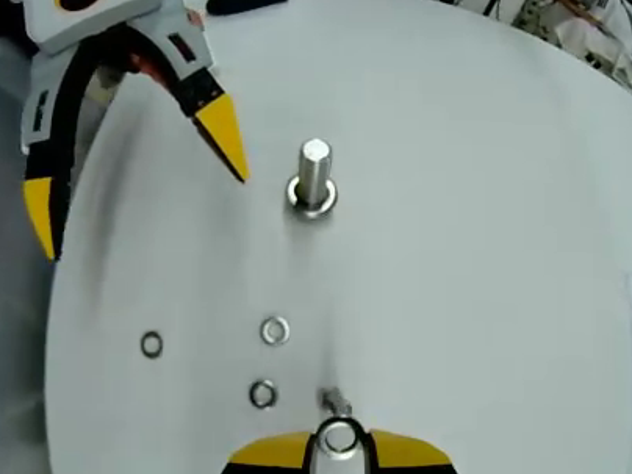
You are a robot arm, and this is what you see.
> Would the point at (352, 421) be farther from the viewpoint than the point at (532, 423)?
no
> Camera-to-point at (240, 454) range, in cm? Write numbers in words.
eight centimetres
> Which is nearer to the camera, would you say: the point at (291, 52) or the point at (603, 355)?
the point at (603, 355)
> How far is the point at (288, 348) from where the picture was taken, in cm? Write numbers in words.
twenty-one centimetres
> How far off is the point at (416, 99) from whoever took this picture, in cm? Write numbers in words.
thirty centimetres
> The point at (416, 99) and the point at (240, 454): distance, in cm? Write numbers in words.
thirty-three centimetres
